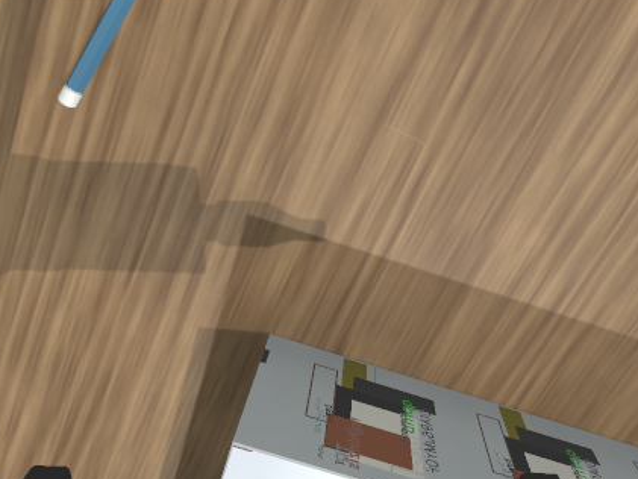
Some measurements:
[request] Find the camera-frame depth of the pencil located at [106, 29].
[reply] 25.1 cm
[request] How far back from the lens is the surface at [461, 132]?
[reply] 26.0 cm
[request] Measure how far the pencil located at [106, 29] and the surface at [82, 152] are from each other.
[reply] 6.1 cm
